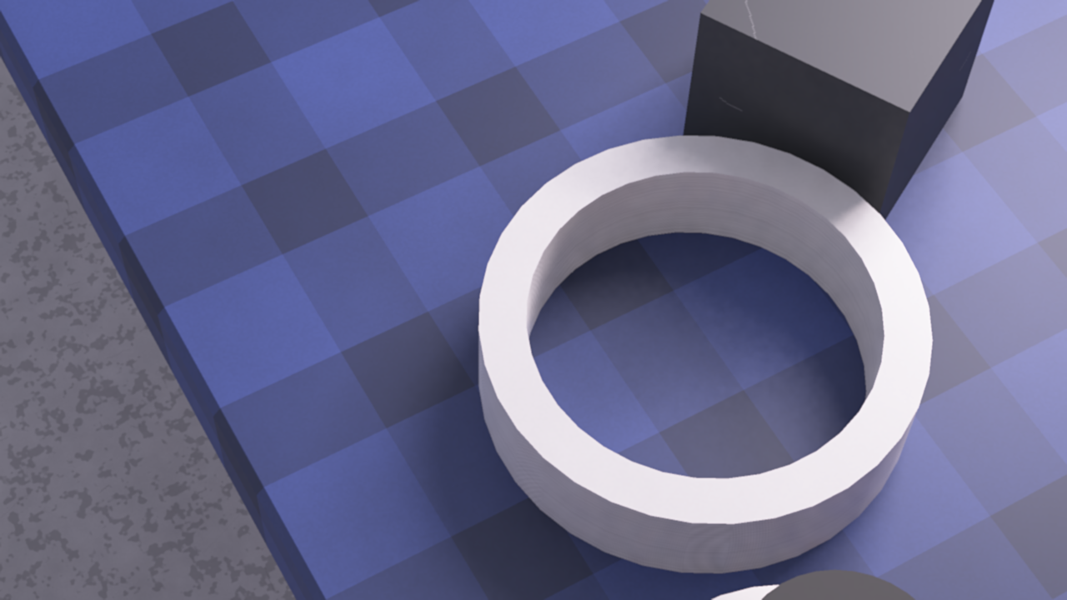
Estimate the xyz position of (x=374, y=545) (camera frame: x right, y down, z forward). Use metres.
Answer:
(-0.033, 0.052, 0.429)

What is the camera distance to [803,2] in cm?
44.4

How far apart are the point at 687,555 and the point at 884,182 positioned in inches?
3.80

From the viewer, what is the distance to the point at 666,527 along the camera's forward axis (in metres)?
0.411

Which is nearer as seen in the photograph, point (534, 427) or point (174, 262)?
point (534, 427)

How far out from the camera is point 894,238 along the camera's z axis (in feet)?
1.456

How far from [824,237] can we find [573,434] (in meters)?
0.078

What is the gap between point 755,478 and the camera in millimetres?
412

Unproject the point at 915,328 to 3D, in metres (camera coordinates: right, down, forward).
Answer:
(0.081, 0.006, 0.432)

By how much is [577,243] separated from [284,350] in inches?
2.73

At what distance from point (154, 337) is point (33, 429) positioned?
3.180 feet

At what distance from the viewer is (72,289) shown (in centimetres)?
147.6

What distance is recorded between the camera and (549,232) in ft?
1.453

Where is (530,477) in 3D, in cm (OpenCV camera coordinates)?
(-0.1, 3.7, 42.8)

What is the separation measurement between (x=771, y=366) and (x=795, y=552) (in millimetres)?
46

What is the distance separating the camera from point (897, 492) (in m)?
0.438

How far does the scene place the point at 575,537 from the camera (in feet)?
1.414

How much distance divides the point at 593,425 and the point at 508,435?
0.088ft

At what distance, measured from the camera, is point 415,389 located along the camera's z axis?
44.9 centimetres

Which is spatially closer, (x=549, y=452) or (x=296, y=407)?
(x=549, y=452)
